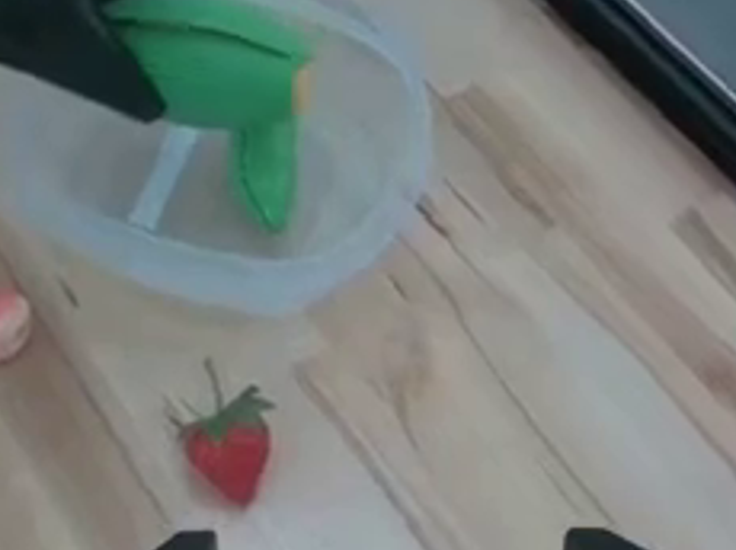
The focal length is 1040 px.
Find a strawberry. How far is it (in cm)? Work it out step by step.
Location: (222, 436)
Endpoints: (202, 479), (250, 389)
Size in pixels = √((250 - 202)² + (479 - 389)²) = 102 px
Real size ≈ 4.0 cm
Depth = focal length × real size / size in pixels = 1040 × 4.0 / 102 = 40.8 cm
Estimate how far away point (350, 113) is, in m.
0.50
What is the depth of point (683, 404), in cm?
44.5
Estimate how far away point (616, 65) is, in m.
0.54
